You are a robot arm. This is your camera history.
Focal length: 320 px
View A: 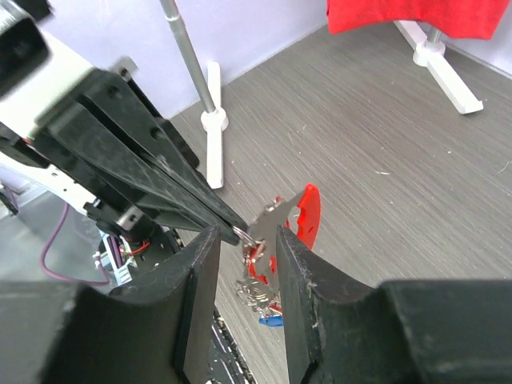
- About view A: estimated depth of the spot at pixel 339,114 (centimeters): 65.5
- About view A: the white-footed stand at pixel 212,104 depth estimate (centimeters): 66.0
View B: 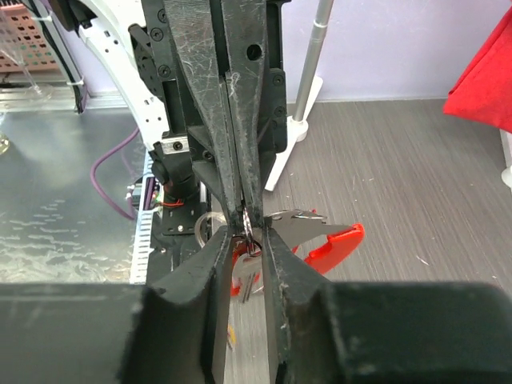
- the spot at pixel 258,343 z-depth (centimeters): 47.6
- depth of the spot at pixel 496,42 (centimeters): 51.3
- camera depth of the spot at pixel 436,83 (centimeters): 82.9
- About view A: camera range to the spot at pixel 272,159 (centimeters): 63.5
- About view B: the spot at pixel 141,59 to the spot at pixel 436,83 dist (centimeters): 81.5
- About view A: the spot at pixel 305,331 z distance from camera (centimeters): 6.8
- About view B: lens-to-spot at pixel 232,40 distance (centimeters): 14.6
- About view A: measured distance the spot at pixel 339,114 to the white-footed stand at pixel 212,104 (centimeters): 26.7
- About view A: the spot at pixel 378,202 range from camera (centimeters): 54.0
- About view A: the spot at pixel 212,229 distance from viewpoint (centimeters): 13.7
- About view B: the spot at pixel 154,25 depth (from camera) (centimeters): 15.9
